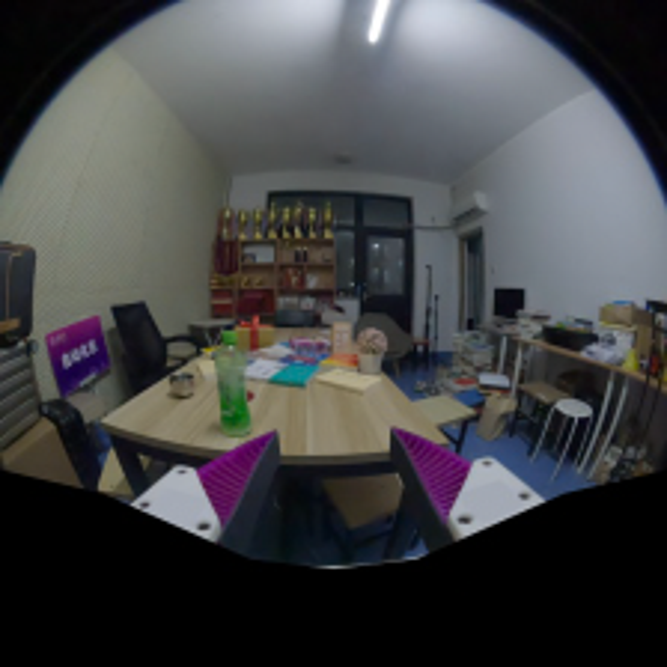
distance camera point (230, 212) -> 3.46 m
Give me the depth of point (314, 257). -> 3.59 m
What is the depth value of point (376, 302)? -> 3.96 m
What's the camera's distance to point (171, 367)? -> 1.74 m
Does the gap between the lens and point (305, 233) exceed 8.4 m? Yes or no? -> No
